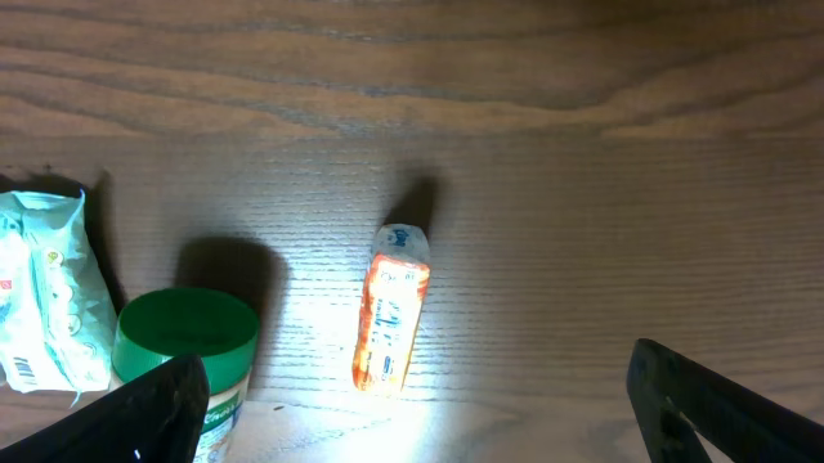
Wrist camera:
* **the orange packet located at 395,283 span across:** 1.1 in
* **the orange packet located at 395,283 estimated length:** 3.3 in
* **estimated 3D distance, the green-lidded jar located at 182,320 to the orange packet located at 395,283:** 4.5 in
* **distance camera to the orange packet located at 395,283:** 7.3 in
